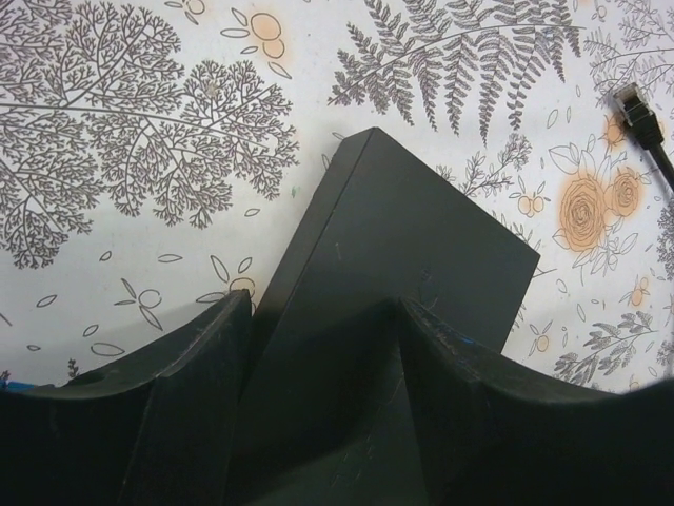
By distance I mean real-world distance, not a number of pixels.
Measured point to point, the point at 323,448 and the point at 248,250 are 8 centimetres apart.
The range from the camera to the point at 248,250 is 15 centimetres.
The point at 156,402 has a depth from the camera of 7 centimetres.
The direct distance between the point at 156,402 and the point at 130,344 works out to 8 centimetres.
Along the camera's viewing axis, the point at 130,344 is 14 centimetres out.
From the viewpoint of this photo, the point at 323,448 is 15 centimetres away.
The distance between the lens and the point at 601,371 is 26 centimetres.
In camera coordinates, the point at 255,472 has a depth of 14 centimetres.
